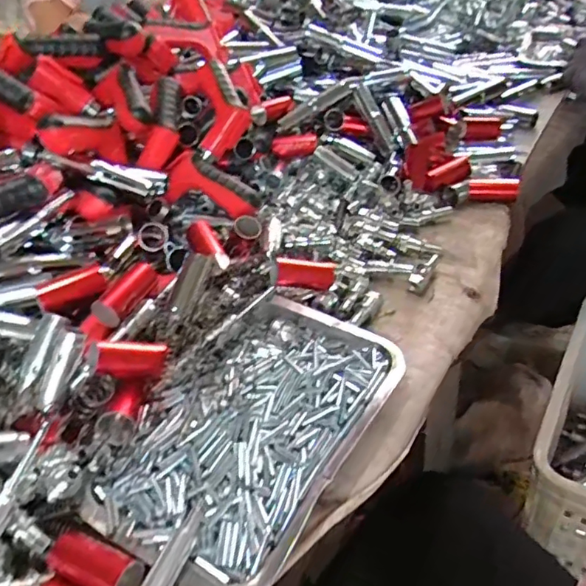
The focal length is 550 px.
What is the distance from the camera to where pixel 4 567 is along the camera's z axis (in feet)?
1.31

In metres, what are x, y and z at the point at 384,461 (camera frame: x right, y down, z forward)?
(0.076, 0.140, 0.456)

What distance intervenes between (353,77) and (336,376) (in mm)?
559

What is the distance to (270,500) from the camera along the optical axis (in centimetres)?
40.4

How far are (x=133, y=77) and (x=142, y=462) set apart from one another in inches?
19.16

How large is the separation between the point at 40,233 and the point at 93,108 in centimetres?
20.6

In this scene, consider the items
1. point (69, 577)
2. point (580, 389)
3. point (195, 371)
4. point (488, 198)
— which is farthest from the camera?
point (580, 389)

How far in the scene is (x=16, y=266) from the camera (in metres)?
0.56

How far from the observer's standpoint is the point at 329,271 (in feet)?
1.88

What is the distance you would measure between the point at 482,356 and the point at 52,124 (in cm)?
89.8

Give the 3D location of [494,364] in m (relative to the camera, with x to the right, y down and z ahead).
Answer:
(0.412, 0.147, 1.110)

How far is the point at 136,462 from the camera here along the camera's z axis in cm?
43.5

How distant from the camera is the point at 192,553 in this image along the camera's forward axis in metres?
0.39

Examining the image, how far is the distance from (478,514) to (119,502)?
759 mm

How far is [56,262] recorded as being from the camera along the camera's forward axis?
577 mm

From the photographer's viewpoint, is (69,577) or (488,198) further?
(488,198)

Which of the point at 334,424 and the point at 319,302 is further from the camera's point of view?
the point at 319,302

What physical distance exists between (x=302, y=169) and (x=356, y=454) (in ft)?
1.49

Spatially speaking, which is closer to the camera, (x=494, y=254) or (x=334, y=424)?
(x=334, y=424)

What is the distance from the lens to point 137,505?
41.5 cm

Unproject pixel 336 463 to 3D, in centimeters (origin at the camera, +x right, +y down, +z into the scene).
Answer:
(3.3, 13.0, 42.3)

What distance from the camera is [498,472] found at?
97.2 centimetres

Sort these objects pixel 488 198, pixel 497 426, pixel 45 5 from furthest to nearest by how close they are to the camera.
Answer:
pixel 45 5
pixel 497 426
pixel 488 198
